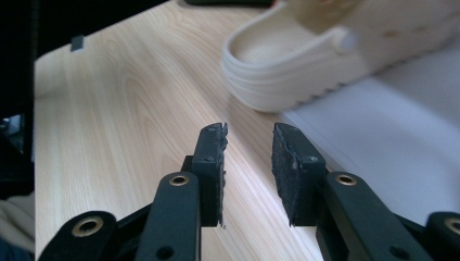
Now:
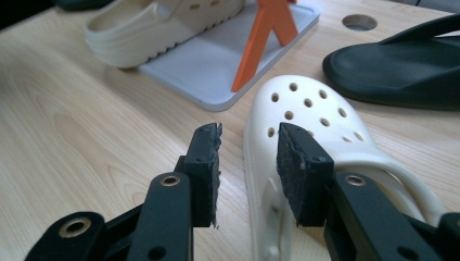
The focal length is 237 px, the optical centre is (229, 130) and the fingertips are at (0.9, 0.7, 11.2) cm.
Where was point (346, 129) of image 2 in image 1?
out of view
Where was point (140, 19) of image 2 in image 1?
[310, 51]
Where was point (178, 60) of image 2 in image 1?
[336, 109]
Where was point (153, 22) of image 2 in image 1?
[325, 56]
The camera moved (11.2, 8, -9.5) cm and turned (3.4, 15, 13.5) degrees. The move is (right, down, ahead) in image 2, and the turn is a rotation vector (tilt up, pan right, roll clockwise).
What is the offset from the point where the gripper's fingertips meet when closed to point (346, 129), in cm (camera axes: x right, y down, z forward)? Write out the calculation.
Match in image 1: out of view, so can't triangulate
Estimated depth ≈ 16.8 cm
Right of the camera = (x - centre x) × depth / focal length = (346 - 229) × 16.8 / 237 = 8.3 cm
Down from the camera = (y - centre y) × depth / focal length = (129 - 130) × 16.8 / 237 = -0.1 cm
From the fingertips = (right, down, depth) - fingertips = (8.3, -0.1, 16.8) - (0.9, 0.7, 11.2) = (7.4, -0.8, 5.6) cm
Between the fingers? no
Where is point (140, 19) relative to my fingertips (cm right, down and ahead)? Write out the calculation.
Match in image 1: (310, 51)
Lens distortion: small
With the camera's turn undone = (310, 51) rotated by (-3.4, -15, -13.5) degrees = (227, 61)
Shift in x = 227 - 140 = 87 px
Pixels from centre = 227 - 229 = -2 px
Depth = (focal length × move right - pixels from centre × move ahead) / shift = (237 × 11.2 - (-2) × (-9.5)) / 87 = (2654.4 - 19) / 87 = 2635.4 / 87 = 30.3 cm
Right of the camera ≈ -11.5 cm
Down from the camera ≈ -14.3 cm
From the fingertips = (right, down, depth) - fingertips = (-11.5, -14.3, 30.3) - (0.9, 0.7, 11.2) = (-12.4, -15.0, 19.1) cm
Between the fingers? no
